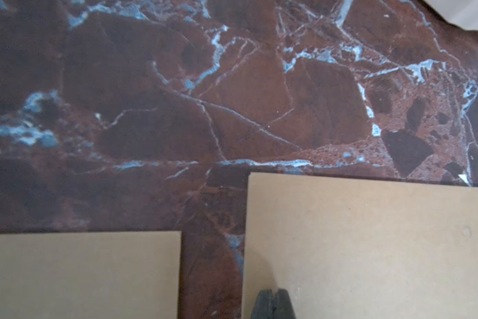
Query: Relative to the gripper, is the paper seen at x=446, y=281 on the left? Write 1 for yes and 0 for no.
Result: 0
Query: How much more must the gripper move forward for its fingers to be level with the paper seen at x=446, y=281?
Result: about 0.017 m
